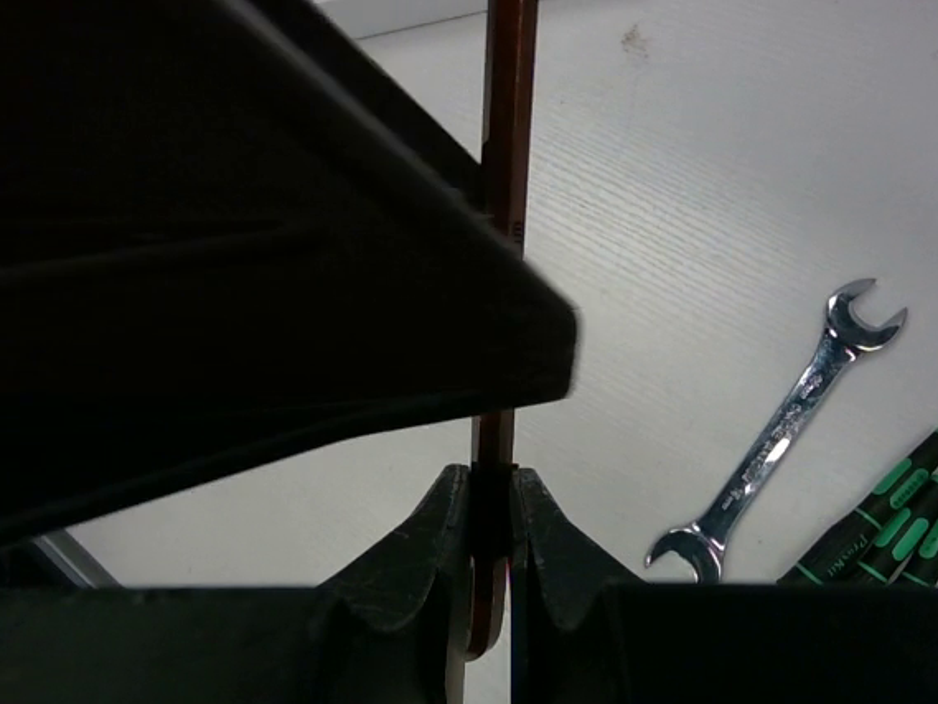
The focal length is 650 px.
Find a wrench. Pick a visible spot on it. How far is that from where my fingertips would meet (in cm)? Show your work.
Where the fingertips would meet: pixel (488, 480), depth ≈ 14.9 cm
Wrench: pixel (698, 541), depth ≈ 30.2 cm
Forward = object depth − fingertip depth = 30.2 − 14.9 = 15.3 cm
Right of the fingertips ≈ 9.8 cm
Down from the fingertips ≈ 5.0 cm
Distance = √(forward² + right² + down²) = √(15.3² + 9.8² + 5.0²) = 18.8 cm
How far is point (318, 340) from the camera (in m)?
0.069
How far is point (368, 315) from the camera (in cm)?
6.9
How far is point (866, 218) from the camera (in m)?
0.293
